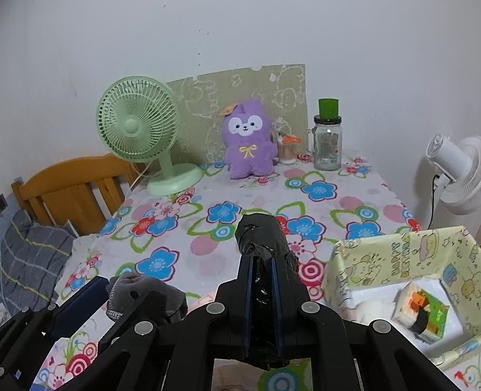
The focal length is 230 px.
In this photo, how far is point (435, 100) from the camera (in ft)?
1.763

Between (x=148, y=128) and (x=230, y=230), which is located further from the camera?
(x=148, y=128)

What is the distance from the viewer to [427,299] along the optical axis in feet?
0.592

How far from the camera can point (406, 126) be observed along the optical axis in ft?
2.003

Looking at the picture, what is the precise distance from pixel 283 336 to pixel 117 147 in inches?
21.86

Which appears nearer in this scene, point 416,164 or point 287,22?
point 287,22

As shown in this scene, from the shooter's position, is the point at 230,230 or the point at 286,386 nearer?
the point at 286,386

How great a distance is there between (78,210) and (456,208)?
1.464 metres

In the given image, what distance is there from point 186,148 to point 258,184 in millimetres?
301

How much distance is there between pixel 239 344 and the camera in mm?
63

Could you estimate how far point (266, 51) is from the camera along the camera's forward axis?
0.559 meters

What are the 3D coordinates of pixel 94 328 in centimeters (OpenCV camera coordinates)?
(-23.9, 20.4, 26.6)

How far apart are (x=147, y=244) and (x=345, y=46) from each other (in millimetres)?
732

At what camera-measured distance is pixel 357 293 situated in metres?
0.247

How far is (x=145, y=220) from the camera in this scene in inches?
20.08

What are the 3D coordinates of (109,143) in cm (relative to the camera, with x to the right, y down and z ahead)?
(-32.8, -13.2, 49.9)

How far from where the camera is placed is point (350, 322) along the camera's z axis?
0.069 m
